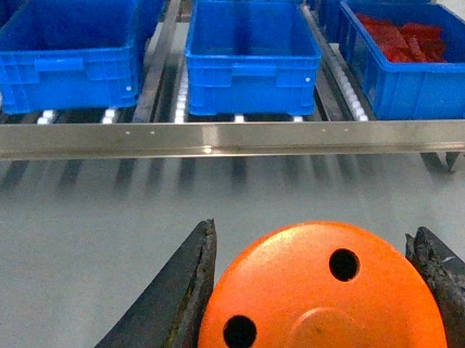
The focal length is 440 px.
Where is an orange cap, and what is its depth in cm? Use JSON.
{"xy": [319, 295], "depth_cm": 7.4}
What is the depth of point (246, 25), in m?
1.402
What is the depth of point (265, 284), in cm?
7.5
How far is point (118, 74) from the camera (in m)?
1.042
